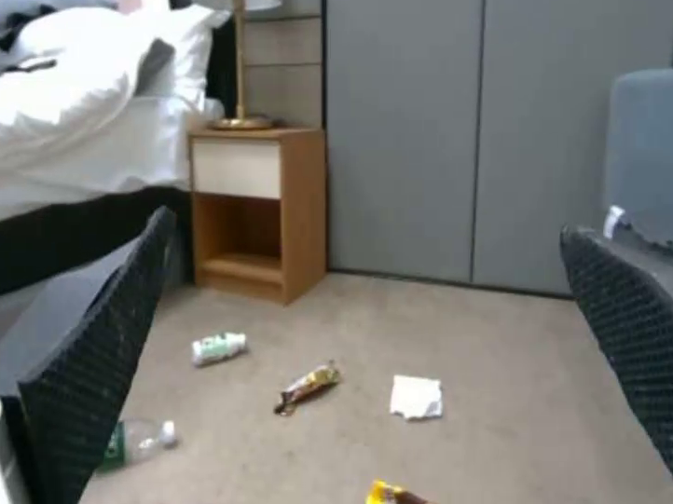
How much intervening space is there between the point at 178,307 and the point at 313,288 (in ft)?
1.53

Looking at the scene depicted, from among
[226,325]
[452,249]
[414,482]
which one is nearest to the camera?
[414,482]

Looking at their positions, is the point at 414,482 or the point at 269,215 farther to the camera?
the point at 269,215

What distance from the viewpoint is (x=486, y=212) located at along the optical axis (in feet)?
5.23

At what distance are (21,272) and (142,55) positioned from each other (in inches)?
22.97

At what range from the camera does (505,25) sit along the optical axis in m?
1.46

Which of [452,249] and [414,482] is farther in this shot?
[452,249]

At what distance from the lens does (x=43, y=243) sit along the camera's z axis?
1081 mm

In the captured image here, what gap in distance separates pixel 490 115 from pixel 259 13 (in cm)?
89.1

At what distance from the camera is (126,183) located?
4.177ft

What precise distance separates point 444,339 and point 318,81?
85.1 centimetres

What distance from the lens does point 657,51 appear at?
1344mm

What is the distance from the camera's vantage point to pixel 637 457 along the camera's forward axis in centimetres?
83.9

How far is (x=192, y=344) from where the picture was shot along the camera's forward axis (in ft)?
3.79

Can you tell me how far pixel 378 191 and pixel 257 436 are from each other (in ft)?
3.16

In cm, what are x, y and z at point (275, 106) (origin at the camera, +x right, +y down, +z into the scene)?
(-23.5, -42.1, 174.5)

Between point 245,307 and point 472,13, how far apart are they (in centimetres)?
104.1

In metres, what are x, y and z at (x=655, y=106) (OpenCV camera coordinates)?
(0.876, -0.300, 1.228)

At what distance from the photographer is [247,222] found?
5.999 feet

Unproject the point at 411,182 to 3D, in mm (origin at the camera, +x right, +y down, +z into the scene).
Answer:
(273, -191, 1653)

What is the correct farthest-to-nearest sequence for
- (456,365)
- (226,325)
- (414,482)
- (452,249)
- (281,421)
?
(452,249)
(226,325)
(456,365)
(281,421)
(414,482)

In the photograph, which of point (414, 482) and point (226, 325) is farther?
point (226, 325)

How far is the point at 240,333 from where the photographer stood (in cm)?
131.6
